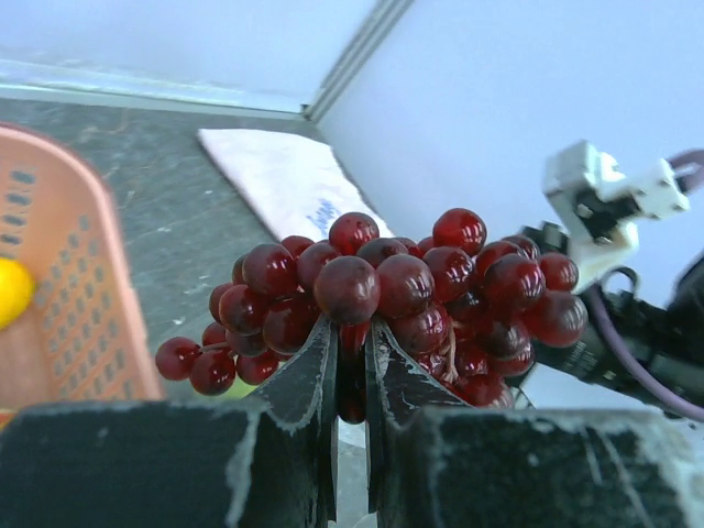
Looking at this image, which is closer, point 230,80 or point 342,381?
point 342,381

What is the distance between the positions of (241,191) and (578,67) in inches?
22.49

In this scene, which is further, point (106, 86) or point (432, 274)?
point (106, 86)

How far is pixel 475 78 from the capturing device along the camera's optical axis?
0.774 m

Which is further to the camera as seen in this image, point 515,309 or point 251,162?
point 251,162

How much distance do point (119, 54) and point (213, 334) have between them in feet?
1.969

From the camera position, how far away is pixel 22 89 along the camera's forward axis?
0.512 meters

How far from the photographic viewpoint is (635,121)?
0.659m

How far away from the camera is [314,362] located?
9.7 centimetres

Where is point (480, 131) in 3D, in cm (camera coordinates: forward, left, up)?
(78.8, -22.3, 24.3)

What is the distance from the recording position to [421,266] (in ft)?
0.435

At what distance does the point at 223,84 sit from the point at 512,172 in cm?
54.1

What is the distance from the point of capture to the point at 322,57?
86.6cm

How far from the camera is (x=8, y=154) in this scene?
287 millimetres

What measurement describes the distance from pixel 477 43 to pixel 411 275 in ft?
2.528

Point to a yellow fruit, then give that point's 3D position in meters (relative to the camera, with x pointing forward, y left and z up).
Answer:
(10,290), at (0.334, 0.275, -0.022)

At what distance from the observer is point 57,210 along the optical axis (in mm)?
321

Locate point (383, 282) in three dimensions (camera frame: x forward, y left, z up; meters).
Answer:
(0.129, -0.007, -0.006)
